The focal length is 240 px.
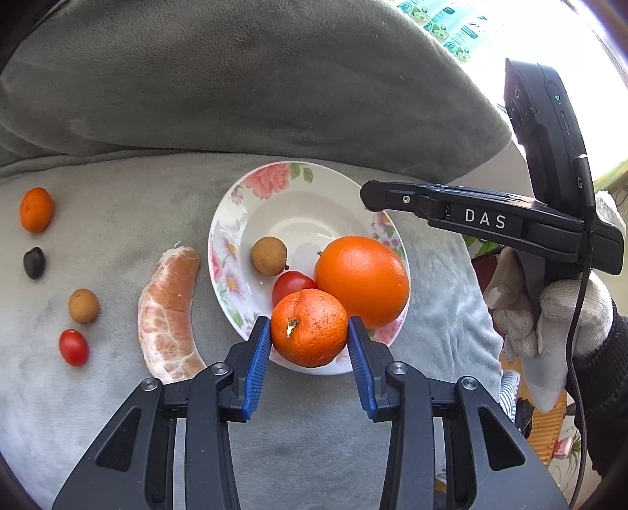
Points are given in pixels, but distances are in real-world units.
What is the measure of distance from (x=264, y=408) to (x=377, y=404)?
0.120 m

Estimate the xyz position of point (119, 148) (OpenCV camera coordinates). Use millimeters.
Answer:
(-178, -104, 156)

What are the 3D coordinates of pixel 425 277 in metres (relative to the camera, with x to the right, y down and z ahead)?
(0.145, 0.022, 0.281)

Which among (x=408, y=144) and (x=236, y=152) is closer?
(x=236, y=152)

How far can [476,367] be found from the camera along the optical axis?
26.9cm

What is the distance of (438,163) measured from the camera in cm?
32.2

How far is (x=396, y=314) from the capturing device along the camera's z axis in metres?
0.166

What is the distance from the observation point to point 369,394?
0.070m

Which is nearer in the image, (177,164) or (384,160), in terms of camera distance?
(177,164)

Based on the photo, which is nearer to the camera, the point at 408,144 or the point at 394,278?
the point at 394,278

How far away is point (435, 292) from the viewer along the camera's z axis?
281 millimetres

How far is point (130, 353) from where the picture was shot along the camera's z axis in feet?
0.405

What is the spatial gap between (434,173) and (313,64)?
0.951ft

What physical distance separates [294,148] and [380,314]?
0.629 ft

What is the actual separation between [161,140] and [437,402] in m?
0.257

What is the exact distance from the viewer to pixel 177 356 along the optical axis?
4.97 inches

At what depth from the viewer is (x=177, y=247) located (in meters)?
0.165
